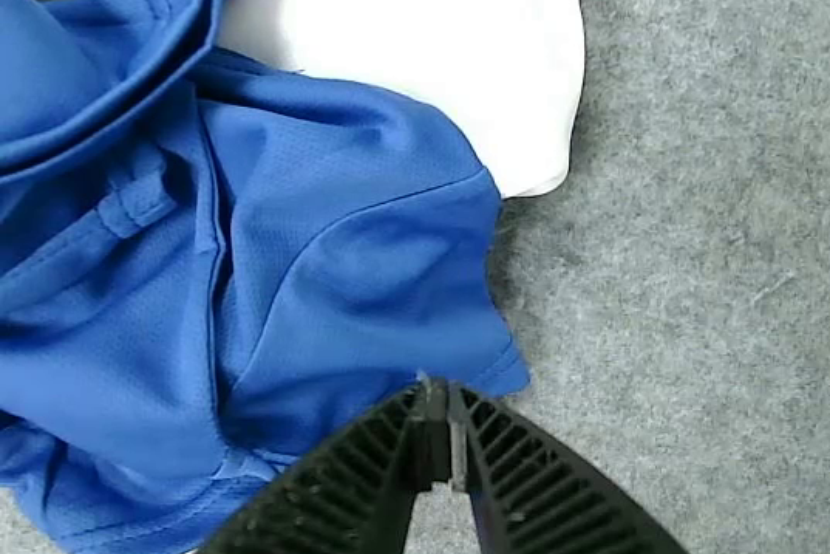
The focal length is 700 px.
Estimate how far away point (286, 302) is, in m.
0.19
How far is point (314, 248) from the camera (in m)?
0.19
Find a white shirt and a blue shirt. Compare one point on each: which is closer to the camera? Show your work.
White shirt: at (432, 28), depth ≈ 20.9 cm
Blue shirt: at (232, 276), depth ≈ 18.5 cm
Comparison: 18.5 < 20.9
Closer: blue shirt
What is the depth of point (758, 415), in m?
0.27
